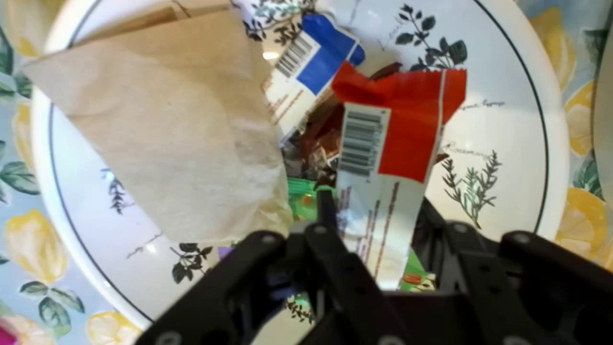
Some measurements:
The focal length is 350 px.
Tell me how far into the scene the red-and-white wrapper at 382,138 sits, measured from the camera. about 14.1 centimetres
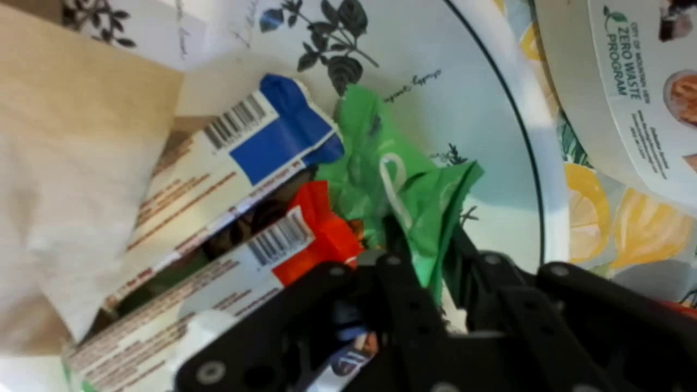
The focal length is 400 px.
Tell me how far into the scene the white plate at 552,218 sits, measured from the camera. about 16.8 centimetres
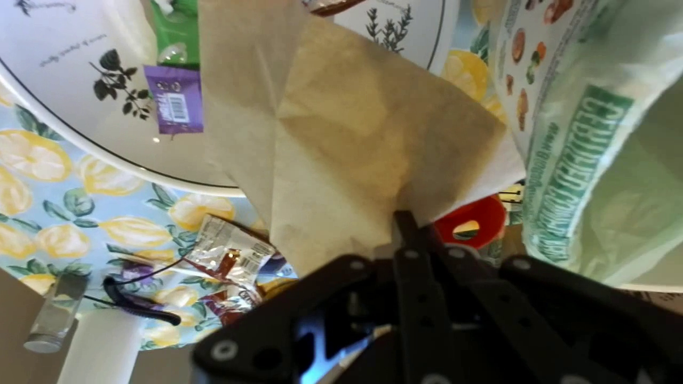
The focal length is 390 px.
Tell me how far into the scene the plate at 69,133 sits, measured from the camera. about 32.2 centimetres
